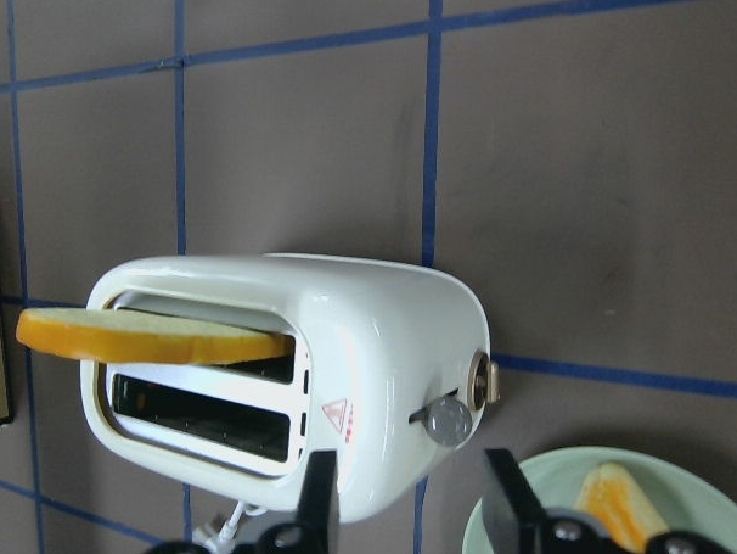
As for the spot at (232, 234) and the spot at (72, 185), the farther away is the spot at (72, 185).
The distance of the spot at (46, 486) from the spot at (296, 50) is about 573 mm.
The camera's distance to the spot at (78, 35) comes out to 564 mm.
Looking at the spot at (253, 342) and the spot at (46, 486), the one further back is the spot at (46, 486).
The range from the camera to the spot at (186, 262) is 326 mm.
